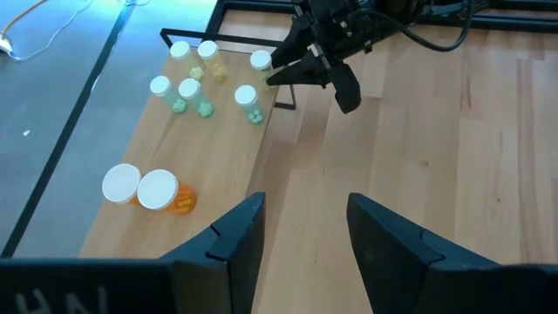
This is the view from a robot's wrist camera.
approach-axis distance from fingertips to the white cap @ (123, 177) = 20.1cm
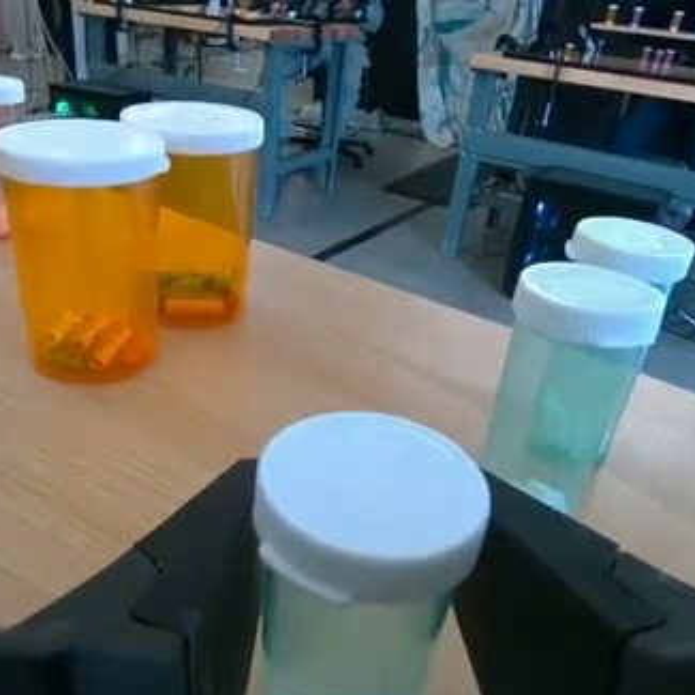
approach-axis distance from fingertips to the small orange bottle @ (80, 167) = 8.6cm
